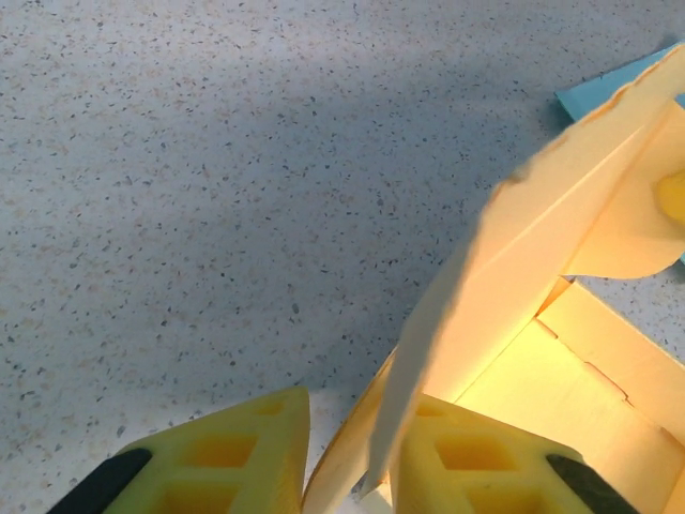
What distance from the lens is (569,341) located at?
236mm

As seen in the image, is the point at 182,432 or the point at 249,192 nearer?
the point at 182,432

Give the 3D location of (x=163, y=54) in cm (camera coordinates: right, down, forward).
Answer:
(-11.3, -12.7, 25.9)

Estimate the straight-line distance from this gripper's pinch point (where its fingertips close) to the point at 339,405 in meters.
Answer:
0.119

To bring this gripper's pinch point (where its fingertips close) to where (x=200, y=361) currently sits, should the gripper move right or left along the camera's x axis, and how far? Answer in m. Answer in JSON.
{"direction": "left", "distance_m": 0.069}

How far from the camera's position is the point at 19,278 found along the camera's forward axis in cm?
19.3

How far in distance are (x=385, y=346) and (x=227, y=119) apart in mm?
164

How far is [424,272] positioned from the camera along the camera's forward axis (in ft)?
0.802

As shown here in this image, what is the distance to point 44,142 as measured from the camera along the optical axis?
0.722 ft

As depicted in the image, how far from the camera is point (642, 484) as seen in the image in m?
0.219

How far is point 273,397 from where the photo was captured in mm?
84

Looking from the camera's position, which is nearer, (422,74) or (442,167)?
(442,167)

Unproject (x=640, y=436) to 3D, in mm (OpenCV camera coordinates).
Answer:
(165, 99, 228)

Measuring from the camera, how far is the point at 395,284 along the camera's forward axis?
0.237m

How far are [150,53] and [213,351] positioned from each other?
0.191 m

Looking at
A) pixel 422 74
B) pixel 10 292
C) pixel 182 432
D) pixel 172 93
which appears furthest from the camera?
pixel 422 74

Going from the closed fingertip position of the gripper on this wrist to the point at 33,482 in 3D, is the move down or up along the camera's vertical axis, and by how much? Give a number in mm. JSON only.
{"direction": "down", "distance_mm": 57}

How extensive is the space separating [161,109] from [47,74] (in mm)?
64

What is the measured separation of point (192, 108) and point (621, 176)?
0.226 metres

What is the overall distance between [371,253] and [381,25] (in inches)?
7.51

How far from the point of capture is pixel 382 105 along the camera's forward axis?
11.25 inches

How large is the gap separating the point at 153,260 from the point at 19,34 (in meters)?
0.163

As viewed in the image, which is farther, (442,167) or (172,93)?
(442,167)

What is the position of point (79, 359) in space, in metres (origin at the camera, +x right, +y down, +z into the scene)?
(-0.119, 0.046, 0.186)

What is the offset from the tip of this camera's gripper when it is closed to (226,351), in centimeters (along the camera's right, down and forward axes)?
(-5.8, 1.2, 10.9)

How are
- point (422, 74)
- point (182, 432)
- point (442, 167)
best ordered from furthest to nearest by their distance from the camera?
point (422, 74), point (442, 167), point (182, 432)

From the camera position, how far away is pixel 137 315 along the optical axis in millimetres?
199
